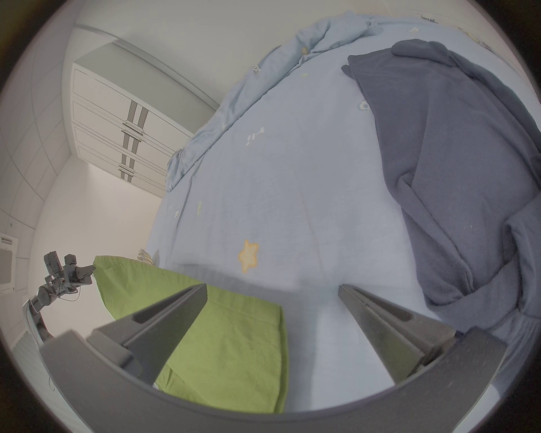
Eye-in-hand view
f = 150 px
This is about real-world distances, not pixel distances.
Q: What is the distance between point <349, 115> and point <284, 156>, measured point to point? Write numbers in words.
A: ten centimetres
Q: Along the viewing direction, how far away is point <208, 111>? Write numbers in words.
A: one hundred twenty centimetres
Q: Need to know the nearer one: point <351, 335> or point <284, 156>.
A: point <351, 335>
Q: Nearer to camera: point <343, 289>, or point <347, 178>?
A: point <343, 289>
Q: Does point <349, 115> appear closer to the camera than point <333, 204> in this picture? Yes or no?
A: no
